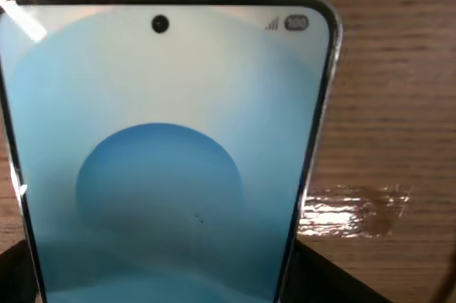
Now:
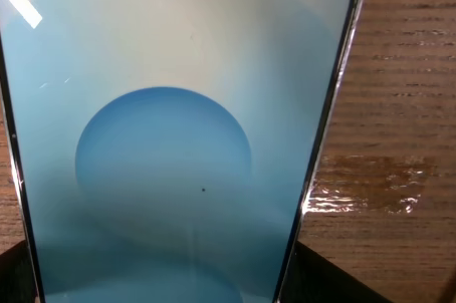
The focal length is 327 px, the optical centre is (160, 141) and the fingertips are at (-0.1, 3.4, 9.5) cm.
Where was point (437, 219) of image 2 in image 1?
[416, 242]
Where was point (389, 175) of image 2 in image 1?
[367, 202]
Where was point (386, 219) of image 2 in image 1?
[367, 242]
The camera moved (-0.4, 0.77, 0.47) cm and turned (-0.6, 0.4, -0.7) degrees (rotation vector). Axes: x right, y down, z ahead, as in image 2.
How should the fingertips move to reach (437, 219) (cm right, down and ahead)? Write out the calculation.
Same point in image 1: (416, 242)
Lens distortion: small
Corrected for the turn = (416, 242) rotated by (0.6, -0.4, 0.7) degrees = (410, 241)
Disparity in x = 410 - 437 = -27 px
Pixels from centre = 410 - 160 = 250 px
Depth = (focal length * move right - pixels from centre * move ahead) / disparity = (327 * (-0.4) - 250 * 0.47) / (-27) = (-130.8 - 117.5) / (-27) = -248.3 / (-27) = 9.2 cm
Right of the camera = (x - centre x) * depth / focal length = (437 - 160) * 9.2 / 327 = 7.8 cm
Down from the camera = (y - centre y) * depth / focal length = (219 - 141) * 9.2 / 327 = 2.2 cm
Offset = (right, down, depth) - fingertips = (7.8, 2.2, 9.2) - (-0.1, 3.4, 9.5) = (7.9, -1.2, -0.3) cm
If I closed now, would that point be between the fingertips? no
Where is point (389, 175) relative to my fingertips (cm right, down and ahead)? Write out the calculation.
Same point in image 1: (367, 202)
Lens distortion: small
Corrected for the turn = (367, 202) rotated by (0.6, -0.4, 0.7) degrees = (363, 201)
Disparity in x = 363 - 389 = -26 px
Pixels from centre = 363 - 160 = 203 px
Depth = (focal length * move right - pixels from centre * move ahead) / disparity = (327 * (-0.4) - 203 * 0.47) / (-26) = (-130.8 - 95.41) / (-26) = -226.21 / (-26) = 8.7 cm
Right of the camera = (x - centre x) * depth / focal length = (389 - 160) * 8.7 / 327 = 6.1 cm
Down from the camera = (y - centre y) * depth / focal length = (175 - 141) * 8.7 / 327 = 0.9 cm
Offset = (right, down, depth) - fingertips = (6.1, 0.9, 8.7) - (-0.1, 3.4, 9.5) = (6.2, -2.5, -0.8) cm
If I closed now, would that point be between the fingertips? no
